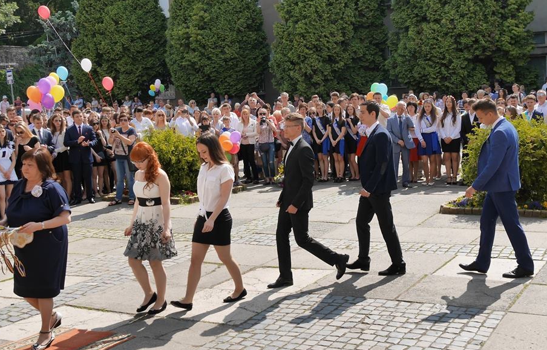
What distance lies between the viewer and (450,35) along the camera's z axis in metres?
26.1

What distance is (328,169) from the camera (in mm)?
15714

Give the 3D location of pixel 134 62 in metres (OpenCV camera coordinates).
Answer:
(-7.16, -5.78, 35.46)

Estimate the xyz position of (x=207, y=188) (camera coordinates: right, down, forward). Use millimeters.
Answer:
(-646, 133, 6718)

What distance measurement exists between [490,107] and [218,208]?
3.05m

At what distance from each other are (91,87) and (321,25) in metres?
14.8

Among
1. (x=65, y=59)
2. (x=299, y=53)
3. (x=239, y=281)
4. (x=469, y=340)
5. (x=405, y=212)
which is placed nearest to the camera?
(x=469, y=340)

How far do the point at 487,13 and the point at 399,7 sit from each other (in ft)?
12.0

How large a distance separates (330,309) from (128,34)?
101 feet

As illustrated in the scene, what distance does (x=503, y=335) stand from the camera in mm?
5611

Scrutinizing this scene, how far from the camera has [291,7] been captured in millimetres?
29477

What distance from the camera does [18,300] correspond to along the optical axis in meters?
7.67

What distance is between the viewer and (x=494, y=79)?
26.4 metres

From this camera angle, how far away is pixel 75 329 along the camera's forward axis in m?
6.48

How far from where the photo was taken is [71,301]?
743 cm

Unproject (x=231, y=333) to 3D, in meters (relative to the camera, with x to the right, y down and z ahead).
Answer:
(-0.37, 1.40, 6.09)

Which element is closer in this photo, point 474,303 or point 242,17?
point 474,303

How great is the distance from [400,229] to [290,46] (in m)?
20.4

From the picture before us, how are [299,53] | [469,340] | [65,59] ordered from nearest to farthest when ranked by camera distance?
[469,340] < [299,53] < [65,59]

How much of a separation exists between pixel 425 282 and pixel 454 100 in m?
8.42

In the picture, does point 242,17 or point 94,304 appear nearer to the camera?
point 94,304

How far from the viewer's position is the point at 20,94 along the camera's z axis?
145 feet
